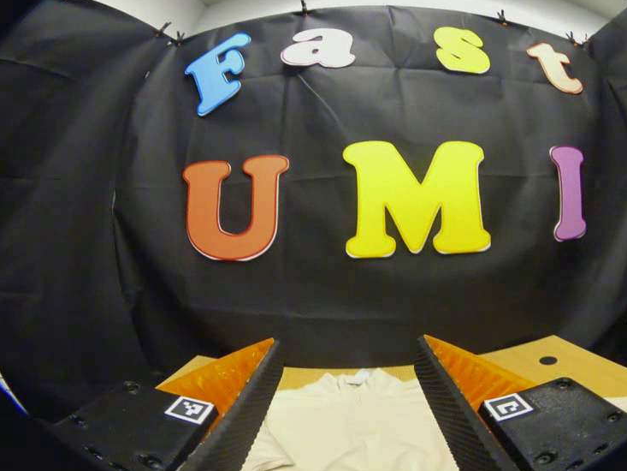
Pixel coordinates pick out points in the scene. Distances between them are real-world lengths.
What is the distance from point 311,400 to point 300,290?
0.928ft

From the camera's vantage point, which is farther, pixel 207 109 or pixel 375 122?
pixel 207 109

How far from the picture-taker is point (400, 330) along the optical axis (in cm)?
57.7

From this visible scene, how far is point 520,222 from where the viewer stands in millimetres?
498

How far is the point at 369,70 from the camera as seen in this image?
59.5 cm

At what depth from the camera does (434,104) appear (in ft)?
1.804

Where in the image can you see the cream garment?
[356, 444]

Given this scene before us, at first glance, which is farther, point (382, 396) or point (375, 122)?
point (375, 122)

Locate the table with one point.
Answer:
(578, 368)

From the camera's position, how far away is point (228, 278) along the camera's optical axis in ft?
2.166

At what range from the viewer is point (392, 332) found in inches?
22.86

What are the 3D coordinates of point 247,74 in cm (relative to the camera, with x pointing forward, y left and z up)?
(66.2, 21.5, 53.1)

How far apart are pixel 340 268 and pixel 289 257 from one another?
12.0 cm

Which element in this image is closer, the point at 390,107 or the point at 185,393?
the point at 185,393

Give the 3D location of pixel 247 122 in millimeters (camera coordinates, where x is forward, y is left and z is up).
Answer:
(666, 187, 341)

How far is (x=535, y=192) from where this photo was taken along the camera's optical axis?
0.489 metres

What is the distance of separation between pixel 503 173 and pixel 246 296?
0.706 m

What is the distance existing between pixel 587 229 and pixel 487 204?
0.352 m

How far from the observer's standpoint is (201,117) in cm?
68.9
